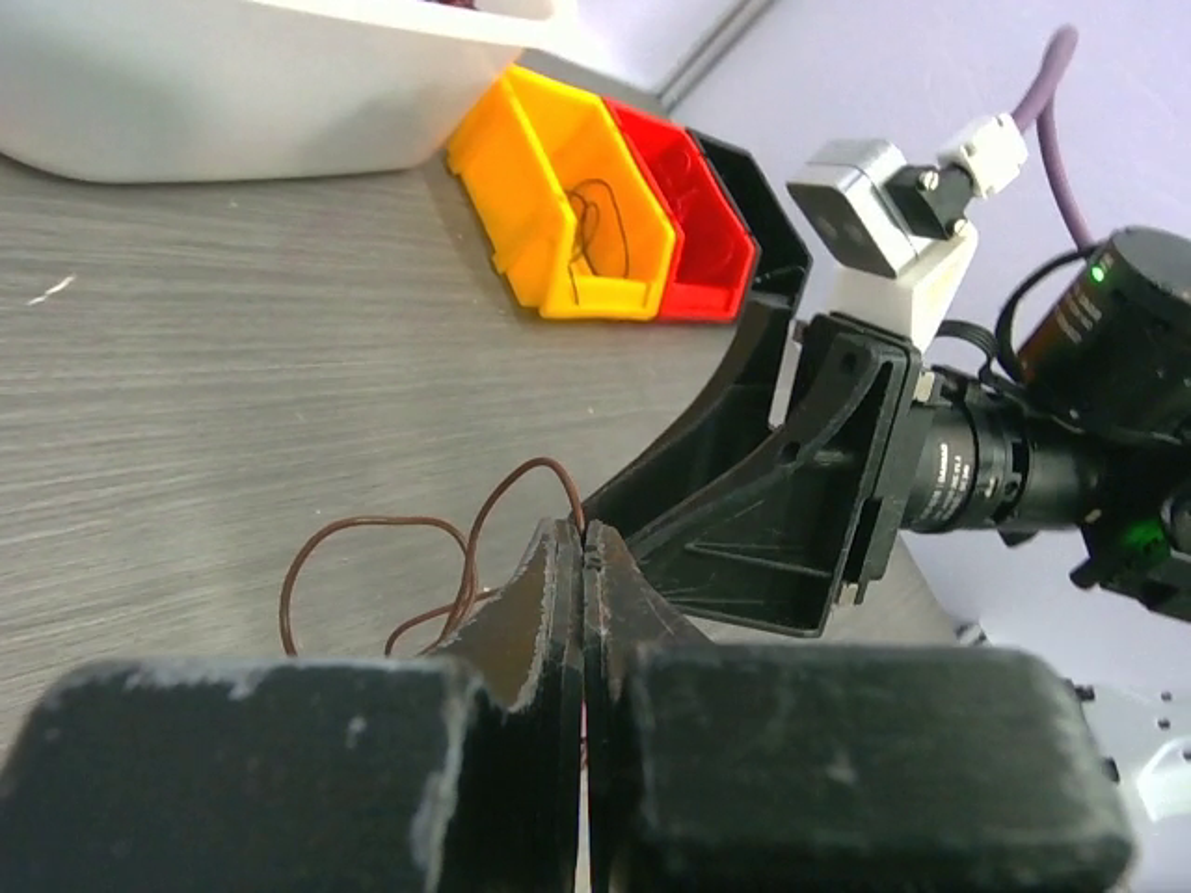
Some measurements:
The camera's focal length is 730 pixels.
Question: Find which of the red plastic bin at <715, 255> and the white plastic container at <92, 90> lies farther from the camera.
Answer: the red plastic bin

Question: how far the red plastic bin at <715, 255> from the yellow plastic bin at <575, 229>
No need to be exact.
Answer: 14cm

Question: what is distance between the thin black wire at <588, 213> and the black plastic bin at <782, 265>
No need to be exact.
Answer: 25cm

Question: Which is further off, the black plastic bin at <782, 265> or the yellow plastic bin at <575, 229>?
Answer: the black plastic bin

